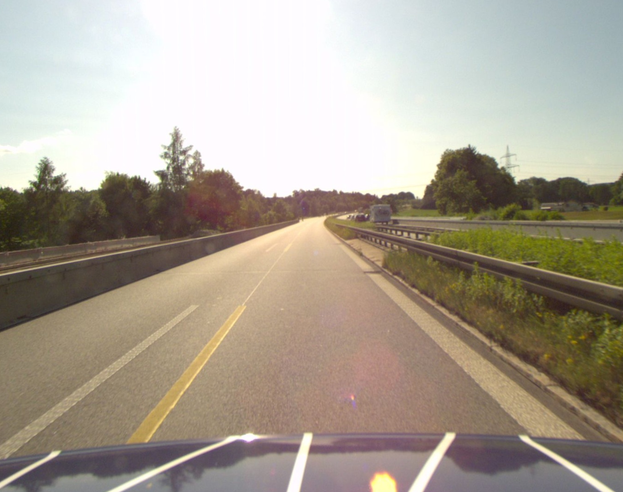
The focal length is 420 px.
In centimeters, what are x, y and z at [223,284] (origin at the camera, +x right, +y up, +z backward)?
(-231, -97, -1088)

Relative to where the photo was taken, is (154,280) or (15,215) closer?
(154,280)

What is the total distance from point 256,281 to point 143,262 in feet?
10.8

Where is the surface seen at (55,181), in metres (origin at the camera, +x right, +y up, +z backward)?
(-29.34, 7.33, -47.22)

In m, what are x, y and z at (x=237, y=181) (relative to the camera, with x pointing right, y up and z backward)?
(-9.36, 8.04, -51.78)

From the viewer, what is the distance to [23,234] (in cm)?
4345

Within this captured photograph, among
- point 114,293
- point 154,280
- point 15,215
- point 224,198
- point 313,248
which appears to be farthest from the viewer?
point 224,198

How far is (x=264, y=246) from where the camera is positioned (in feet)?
79.7

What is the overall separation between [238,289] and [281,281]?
150 centimetres

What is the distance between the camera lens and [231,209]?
2089 inches

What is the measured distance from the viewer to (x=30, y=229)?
139ft

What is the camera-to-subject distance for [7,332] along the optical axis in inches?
251

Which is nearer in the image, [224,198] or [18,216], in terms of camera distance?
[18,216]

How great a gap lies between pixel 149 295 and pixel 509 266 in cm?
729

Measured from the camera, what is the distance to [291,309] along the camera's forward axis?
25.1 ft

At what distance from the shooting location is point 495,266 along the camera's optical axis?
22.8 ft

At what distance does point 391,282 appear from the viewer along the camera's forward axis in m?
10.3

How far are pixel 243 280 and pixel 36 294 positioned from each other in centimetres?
505

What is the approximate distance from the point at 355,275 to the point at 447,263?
3980 millimetres

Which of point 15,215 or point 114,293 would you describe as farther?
point 15,215

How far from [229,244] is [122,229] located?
159ft

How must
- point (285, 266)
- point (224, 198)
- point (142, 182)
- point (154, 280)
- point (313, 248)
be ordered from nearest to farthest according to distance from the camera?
point (154, 280), point (285, 266), point (313, 248), point (224, 198), point (142, 182)

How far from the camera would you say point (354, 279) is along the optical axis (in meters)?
11.1
